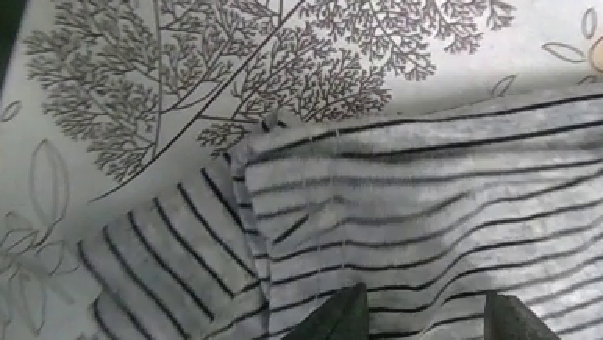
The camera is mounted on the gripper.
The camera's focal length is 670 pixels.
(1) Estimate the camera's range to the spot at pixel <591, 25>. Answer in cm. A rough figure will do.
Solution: 16
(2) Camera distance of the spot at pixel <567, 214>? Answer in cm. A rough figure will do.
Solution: 16
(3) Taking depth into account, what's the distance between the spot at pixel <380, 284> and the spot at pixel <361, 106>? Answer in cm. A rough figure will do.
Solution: 4
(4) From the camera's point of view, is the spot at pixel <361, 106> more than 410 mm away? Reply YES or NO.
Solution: NO
